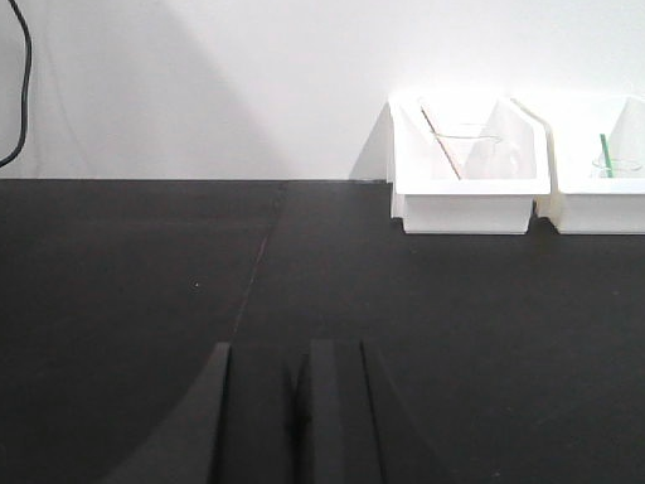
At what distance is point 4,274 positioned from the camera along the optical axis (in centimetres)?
60.6

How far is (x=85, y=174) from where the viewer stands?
900mm

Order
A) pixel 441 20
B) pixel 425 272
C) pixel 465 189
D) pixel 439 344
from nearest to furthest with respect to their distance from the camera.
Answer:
pixel 439 344 → pixel 425 272 → pixel 465 189 → pixel 441 20

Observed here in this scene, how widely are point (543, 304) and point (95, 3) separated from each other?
2.197 feet

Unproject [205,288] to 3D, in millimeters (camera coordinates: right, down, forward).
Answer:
(-109, 43, 575)

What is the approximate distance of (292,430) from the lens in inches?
3.63

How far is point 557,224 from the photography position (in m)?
0.69

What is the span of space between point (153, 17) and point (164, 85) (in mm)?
89

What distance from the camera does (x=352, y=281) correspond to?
1.915 feet

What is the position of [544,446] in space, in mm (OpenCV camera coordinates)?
(131, 121, 378)

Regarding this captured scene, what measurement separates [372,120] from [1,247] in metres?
0.49

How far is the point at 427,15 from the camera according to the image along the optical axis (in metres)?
0.80

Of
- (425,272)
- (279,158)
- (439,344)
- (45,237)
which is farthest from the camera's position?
(279,158)

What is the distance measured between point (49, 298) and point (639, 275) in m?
0.54

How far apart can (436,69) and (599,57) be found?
20.4 cm

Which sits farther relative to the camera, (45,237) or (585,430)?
(45,237)

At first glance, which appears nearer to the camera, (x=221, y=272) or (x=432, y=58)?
(x=221, y=272)

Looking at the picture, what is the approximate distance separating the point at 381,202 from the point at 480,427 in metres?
0.43

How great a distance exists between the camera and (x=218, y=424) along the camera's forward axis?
90 millimetres

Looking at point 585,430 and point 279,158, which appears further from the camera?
point 279,158

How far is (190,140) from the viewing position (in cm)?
87.3

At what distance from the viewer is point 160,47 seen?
0.83 m

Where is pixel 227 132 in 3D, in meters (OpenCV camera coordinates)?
(-0.134, -0.154, 0.867)
